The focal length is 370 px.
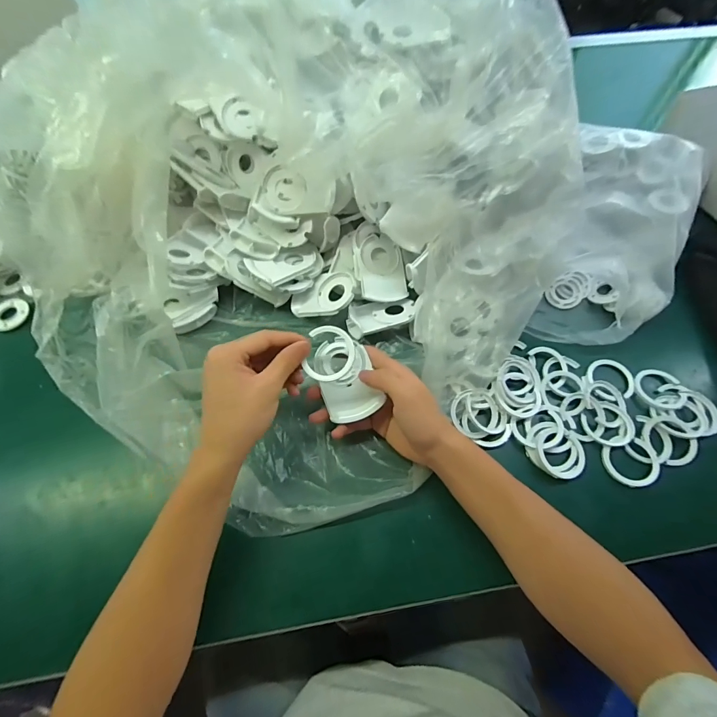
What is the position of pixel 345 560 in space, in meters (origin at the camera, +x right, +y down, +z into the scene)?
(-0.012, 0.191, 0.351)

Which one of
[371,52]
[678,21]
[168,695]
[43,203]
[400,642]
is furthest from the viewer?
[678,21]

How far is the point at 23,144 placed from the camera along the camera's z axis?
0.468 meters

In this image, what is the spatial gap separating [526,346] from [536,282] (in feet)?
0.267

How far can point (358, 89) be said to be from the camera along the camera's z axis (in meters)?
0.444

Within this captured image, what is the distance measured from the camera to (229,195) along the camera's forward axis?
1.475ft

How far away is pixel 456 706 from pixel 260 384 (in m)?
0.397

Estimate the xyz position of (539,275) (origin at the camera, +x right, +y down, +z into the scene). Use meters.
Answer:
(0.200, -0.092, 0.412)

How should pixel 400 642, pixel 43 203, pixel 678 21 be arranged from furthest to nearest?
pixel 678 21, pixel 400 642, pixel 43 203

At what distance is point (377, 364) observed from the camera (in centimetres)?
37.6

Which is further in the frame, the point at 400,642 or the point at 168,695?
the point at 400,642

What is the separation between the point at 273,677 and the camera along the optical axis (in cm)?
45.7

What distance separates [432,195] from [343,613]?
42.3 centimetres

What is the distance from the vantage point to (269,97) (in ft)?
1.215

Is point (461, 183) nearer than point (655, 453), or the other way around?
point (655, 453)

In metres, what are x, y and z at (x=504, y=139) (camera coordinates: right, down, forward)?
(0.150, -0.226, 0.384)

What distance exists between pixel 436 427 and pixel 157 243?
32.9cm

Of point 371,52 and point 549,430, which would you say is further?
point 371,52

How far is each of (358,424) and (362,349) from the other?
0.077m

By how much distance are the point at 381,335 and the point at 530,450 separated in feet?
0.674

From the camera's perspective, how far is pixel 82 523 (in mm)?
356

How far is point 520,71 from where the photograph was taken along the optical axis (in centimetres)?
41.4

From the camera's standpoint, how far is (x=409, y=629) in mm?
509
